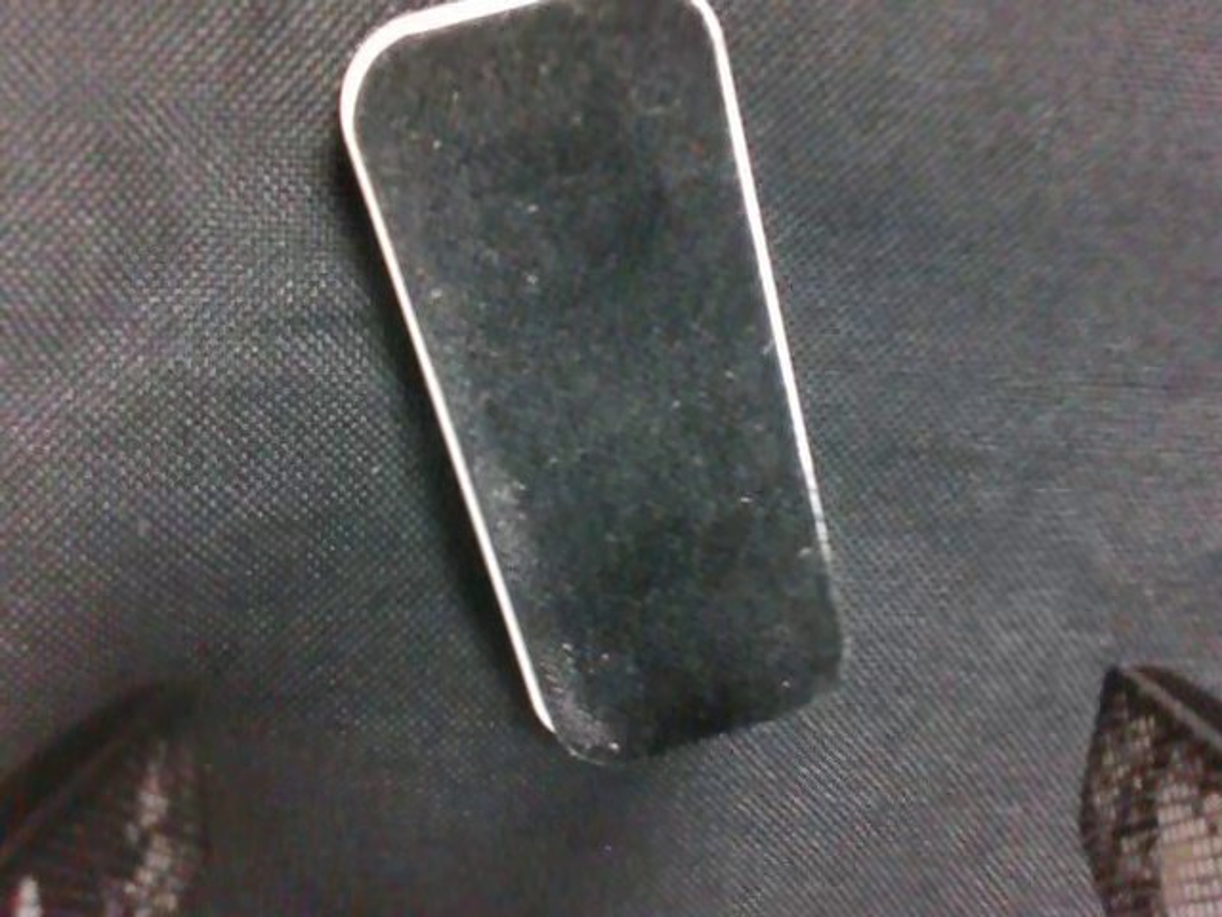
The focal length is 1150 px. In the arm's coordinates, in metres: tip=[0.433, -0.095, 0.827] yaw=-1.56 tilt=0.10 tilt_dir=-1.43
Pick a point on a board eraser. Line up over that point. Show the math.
Board eraser: pixel (548, 148)
Where the gripper would land: (590, 500)
Error right in the picture ≈ -0.004 m
Error up in the picture ≈ 0.054 m
Picture right, in the arm's axes = (cos(yaw), sin(yaw)) = (cos(-1.56), sin(-1.56)) = (0.011, -1.000)
Picture up, in the arm's axes = (-sin(yaw), cos(yaw)) = (1.000, 0.011)
Move = error right × picture right + error up × picture up = -0.004 × (0.011, -1.000) + 0.054 × (1.000, 0.011) = (0.054, 0.005) m
New position = tip + move = (0.433, -0.095) + (0.054, 0.005) = (0.487, -0.090) m
Length of the move = √(0.054² + 0.005²) = 0.054 m
Lined up before the move (within 0.02 m)? 0.054 ≥ 0.02, so no
